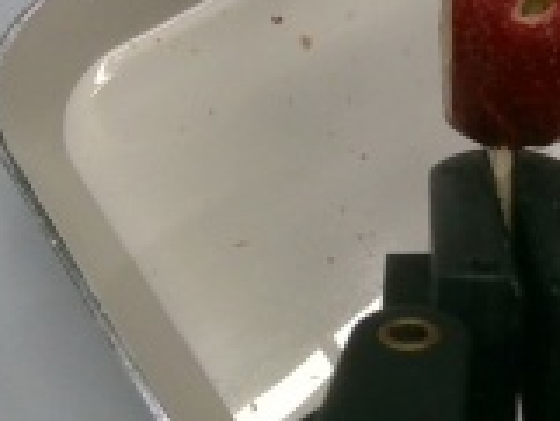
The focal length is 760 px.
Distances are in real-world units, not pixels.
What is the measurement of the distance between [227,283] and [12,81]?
0.057m

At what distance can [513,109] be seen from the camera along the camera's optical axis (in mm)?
84

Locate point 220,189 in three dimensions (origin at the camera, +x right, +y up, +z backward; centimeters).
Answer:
(-1.1, 0.4, -15.8)

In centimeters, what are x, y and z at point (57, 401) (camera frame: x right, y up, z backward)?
(-3.9, -3.4, -14.8)

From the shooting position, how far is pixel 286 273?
0.150 metres

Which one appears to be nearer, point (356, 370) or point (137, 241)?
point (356, 370)

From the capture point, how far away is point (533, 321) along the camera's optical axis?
77 mm

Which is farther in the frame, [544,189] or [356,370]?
[544,189]

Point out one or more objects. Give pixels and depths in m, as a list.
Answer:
- skewer (502, 179): 0.092 m
- tray (206, 207): 0.157 m

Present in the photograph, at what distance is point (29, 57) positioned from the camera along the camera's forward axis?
0.161 m

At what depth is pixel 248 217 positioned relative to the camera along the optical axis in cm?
15.5

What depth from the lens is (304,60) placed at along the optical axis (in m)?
0.168

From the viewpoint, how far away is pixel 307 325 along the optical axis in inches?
5.72

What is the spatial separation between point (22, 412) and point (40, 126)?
5.5cm

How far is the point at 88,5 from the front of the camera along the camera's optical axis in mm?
166

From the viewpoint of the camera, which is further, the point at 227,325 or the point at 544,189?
the point at 227,325

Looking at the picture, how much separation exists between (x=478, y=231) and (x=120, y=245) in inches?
3.52

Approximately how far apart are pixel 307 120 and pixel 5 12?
0.076 meters
